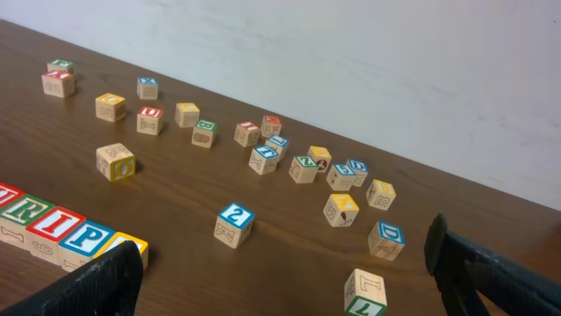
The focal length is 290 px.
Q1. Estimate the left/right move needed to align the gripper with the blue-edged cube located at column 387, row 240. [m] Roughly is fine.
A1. right: 0.13 m

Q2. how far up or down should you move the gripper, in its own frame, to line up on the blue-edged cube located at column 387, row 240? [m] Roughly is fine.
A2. down: 0.15 m

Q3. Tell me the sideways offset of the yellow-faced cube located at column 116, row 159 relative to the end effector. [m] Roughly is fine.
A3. left: 0.18 m

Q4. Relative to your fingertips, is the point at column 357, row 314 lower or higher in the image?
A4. lower

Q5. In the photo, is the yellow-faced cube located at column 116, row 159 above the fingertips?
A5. yes

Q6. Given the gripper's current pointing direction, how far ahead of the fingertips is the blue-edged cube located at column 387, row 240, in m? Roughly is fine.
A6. approximately 0.19 m

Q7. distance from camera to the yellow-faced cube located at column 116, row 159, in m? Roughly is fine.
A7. approximately 0.32 m

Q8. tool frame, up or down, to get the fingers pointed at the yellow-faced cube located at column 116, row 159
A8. down

